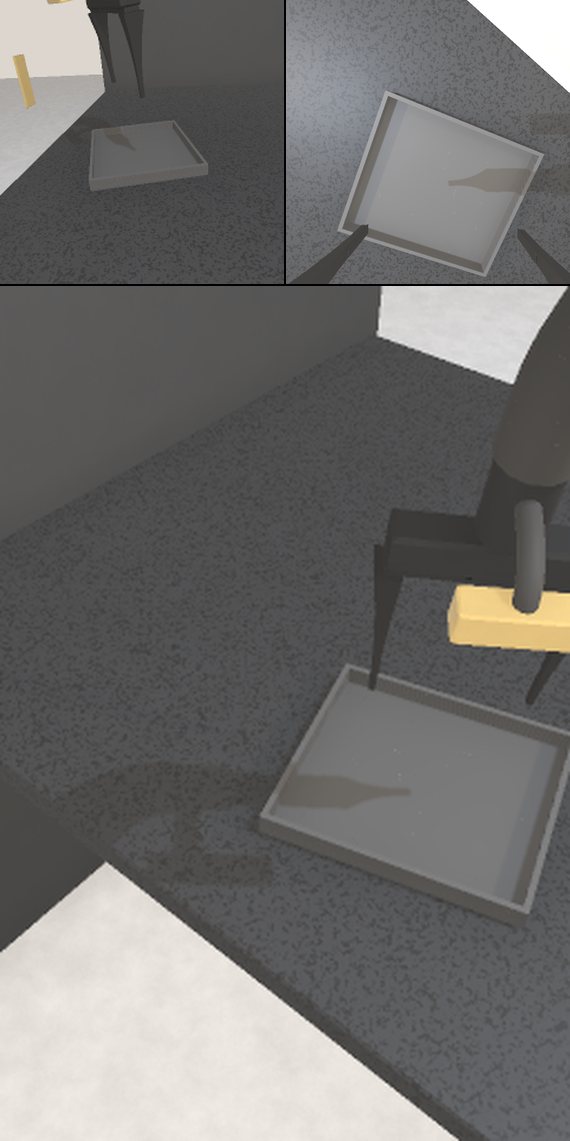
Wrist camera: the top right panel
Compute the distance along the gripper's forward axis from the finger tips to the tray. 12.6 cm more.
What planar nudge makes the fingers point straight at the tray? Slide 0.8 cm to the left and 0.1 cm up.
